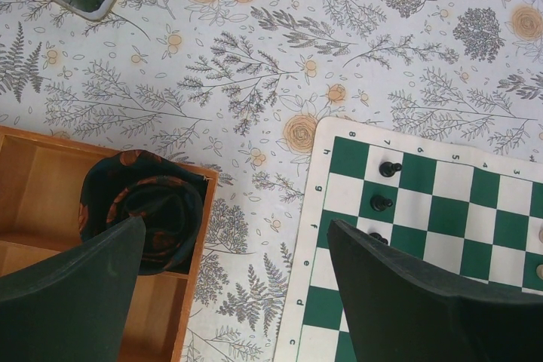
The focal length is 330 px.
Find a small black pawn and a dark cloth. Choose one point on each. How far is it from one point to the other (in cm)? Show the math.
Small black pawn: pixel (379, 203), depth ≈ 31.8 cm
Dark cloth: pixel (137, 185), depth ≈ 24.3 cm
Offset in the image plane ≈ 21.4 cm
Depth offset = 31.8 - 24.3 = 7.5 cm
Total distance = sqrt(offset in the image plane^2 + depth offset^2) = sqrt(21.4^2 + 7.5^2) = 22.7 cm
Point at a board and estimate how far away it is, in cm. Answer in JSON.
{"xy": [470, 213], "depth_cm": 33.0}
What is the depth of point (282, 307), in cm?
30.7
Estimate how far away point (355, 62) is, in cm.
33.4
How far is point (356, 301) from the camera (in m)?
0.113
